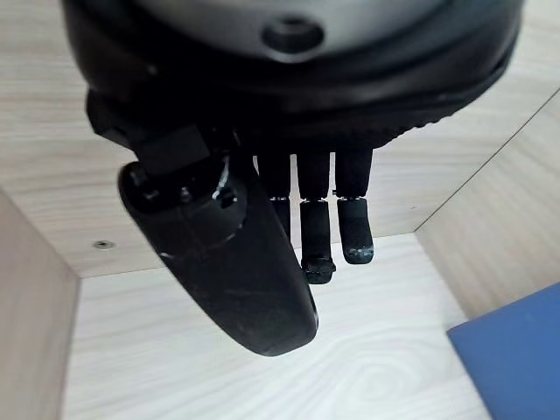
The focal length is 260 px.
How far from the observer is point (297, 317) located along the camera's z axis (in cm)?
9.1

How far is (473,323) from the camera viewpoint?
0.298 m

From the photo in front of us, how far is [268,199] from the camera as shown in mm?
71

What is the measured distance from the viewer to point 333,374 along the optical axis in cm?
26.8

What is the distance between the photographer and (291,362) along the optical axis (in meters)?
0.266

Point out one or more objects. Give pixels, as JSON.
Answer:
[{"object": "compartment floor", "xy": [220, 351]}]

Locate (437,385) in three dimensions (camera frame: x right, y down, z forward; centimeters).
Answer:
(17.3, 18.0, 28.9)

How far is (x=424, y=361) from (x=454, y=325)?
0.236 ft

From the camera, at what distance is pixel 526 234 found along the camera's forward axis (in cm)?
28.2

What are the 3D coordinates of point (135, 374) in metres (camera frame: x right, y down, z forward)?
(-0.125, 0.136, 0.233)

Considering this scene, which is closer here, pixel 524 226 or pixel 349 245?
pixel 349 245

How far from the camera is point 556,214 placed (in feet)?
0.841

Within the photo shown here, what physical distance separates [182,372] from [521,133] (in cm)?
41.0

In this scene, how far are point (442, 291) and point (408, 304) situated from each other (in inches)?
2.42

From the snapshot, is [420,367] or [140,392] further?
[420,367]

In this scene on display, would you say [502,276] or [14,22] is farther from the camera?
[502,276]

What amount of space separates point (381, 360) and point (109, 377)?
264 mm

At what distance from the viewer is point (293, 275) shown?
0.082 meters
